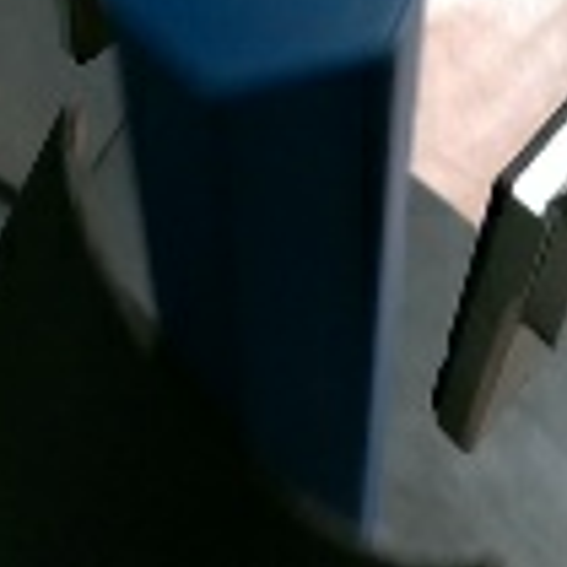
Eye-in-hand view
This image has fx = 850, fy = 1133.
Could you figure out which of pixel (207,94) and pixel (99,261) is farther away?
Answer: Pixel (99,261)
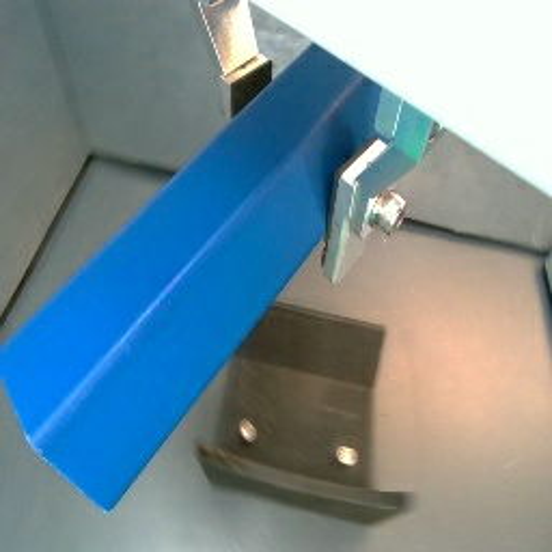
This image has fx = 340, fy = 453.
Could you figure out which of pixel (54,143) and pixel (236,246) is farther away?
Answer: Pixel (54,143)
